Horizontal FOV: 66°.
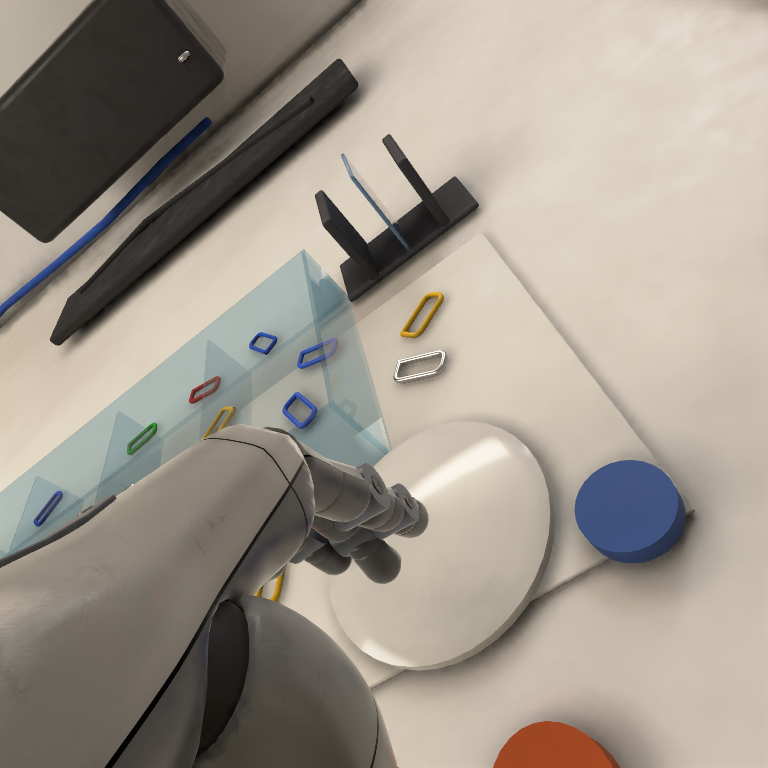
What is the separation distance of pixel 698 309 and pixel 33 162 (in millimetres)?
981

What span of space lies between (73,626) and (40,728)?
11mm

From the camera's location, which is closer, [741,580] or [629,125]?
[741,580]

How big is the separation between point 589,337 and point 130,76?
850mm

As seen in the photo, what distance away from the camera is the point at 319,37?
1.142 metres

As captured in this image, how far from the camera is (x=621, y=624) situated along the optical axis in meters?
0.213

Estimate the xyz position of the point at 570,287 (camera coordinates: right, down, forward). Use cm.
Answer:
(10.3, -5.3, 33.0)

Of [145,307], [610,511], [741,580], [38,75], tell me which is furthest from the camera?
[38,75]

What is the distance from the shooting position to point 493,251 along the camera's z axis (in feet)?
1.273

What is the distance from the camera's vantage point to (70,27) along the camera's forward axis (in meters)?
0.822

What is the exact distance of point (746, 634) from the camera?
18.9cm

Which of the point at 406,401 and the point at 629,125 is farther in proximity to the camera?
the point at 629,125

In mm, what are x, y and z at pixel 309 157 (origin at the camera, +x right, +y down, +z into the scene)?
(-94, -285, 749)

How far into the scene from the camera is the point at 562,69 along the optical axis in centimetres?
48.5

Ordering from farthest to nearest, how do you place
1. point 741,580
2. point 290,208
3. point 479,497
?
point 290,208, point 479,497, point 741,580

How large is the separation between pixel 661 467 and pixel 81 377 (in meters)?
0.743

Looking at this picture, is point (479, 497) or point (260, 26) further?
point (260, 26)

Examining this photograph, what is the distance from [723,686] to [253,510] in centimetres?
16.5

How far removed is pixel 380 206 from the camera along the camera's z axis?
440 millimetres

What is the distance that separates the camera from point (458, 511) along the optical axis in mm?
271

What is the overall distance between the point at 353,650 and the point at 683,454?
166 millimetres

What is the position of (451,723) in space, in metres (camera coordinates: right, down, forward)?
(0.026, 0.130, 0.228)

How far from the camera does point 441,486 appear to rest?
286mm
